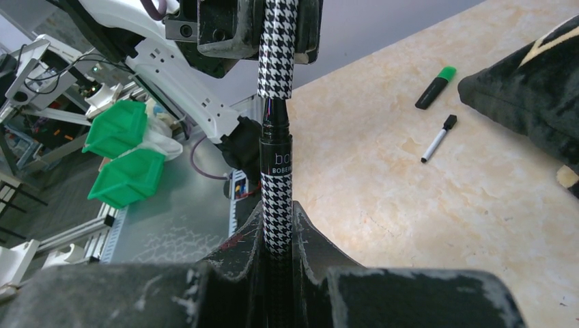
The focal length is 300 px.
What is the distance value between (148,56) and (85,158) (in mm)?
3339

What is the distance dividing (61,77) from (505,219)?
91.7 centimetres

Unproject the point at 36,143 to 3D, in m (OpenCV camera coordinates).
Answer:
(-2.698, -0.244, 3.109)

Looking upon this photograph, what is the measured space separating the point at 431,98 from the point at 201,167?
1.820ft

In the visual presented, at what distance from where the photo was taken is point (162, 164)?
0.822 metres

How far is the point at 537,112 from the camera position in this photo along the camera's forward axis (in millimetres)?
362

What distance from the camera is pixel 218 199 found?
66.1 cm

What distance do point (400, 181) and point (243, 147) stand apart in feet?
0.923

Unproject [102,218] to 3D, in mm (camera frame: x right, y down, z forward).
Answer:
(-499, 139, 779)

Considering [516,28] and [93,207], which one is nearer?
[516,28]

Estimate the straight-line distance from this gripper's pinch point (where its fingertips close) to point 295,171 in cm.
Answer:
47.1

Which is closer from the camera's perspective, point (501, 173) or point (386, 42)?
point (501, 173)

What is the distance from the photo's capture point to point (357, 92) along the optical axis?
0.679m

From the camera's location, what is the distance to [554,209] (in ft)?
1.234

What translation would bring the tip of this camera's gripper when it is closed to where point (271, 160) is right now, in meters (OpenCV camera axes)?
(-0.002, -0.022, -0.057)

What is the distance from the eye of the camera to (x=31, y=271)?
810 millimetres

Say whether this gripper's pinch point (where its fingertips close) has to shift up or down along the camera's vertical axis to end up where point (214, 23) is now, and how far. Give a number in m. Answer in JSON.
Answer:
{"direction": "up", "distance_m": 0.082}

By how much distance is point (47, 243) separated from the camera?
2.734 feet

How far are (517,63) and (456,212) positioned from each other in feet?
0.694

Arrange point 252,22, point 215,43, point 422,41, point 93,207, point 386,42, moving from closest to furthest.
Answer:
point 252,22
point 215,43
point 422,41
point 386,42
point 93,207

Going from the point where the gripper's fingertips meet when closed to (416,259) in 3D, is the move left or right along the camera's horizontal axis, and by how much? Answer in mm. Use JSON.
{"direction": "right", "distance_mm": 183}

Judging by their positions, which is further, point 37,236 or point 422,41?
point 37,236

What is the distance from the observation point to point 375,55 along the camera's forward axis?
731mm

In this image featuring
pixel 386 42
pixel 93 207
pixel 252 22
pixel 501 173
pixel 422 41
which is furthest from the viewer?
pixel 93 207

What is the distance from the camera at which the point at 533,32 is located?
0.558 meters

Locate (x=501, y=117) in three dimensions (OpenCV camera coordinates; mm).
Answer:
(302, -69, 417)

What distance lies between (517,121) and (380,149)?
0.700 feet
